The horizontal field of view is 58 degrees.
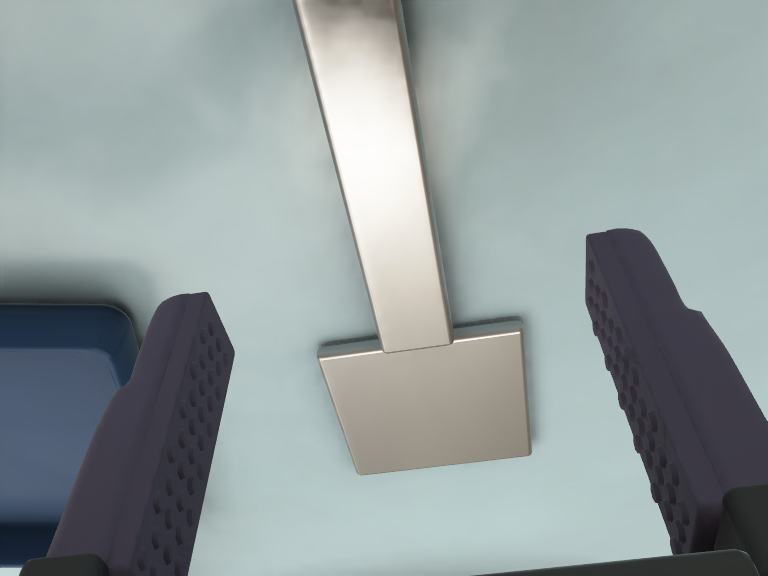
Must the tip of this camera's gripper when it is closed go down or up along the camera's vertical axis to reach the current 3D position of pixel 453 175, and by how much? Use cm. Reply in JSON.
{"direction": "up", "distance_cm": 3.3}

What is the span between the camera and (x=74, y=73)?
173 millimetres

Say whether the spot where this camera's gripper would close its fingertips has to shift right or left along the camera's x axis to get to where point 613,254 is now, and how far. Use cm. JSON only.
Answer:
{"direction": "right", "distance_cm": 3.6}

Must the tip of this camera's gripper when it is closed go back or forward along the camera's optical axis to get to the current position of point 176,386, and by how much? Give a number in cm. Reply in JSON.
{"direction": "back", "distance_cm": 2.0}

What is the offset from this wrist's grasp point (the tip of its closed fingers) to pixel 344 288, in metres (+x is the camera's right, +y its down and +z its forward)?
(-0.015, -0.001, 0.089)

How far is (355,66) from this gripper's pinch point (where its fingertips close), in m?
0.063

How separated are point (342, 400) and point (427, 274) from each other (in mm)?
67

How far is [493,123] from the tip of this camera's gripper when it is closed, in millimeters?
75

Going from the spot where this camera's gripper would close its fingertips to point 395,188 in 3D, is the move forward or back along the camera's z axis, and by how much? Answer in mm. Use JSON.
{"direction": "forward", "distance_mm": 54}

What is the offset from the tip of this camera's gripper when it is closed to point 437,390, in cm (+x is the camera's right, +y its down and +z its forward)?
(1.6, 3.5, 11.2)

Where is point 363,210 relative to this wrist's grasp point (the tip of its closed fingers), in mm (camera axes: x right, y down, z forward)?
(-8, -23, 58)

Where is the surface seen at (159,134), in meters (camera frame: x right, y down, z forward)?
(-0.060, -0.041, 0.184)

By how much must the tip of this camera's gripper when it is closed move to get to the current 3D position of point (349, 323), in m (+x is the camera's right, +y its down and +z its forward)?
(-0.014, 0.010, 0.099)

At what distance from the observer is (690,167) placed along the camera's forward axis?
0.632 feet

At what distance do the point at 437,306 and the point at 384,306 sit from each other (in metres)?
0.016

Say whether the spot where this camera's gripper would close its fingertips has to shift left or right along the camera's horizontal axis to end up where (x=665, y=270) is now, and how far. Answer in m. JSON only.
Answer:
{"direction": "right", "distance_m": 0.042}

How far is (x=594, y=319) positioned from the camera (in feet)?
0.409

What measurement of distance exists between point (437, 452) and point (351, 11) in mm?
170

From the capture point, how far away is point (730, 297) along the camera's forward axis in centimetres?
22.4

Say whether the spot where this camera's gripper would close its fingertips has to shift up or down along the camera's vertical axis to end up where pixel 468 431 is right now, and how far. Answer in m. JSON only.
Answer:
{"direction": "down", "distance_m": 0.052}
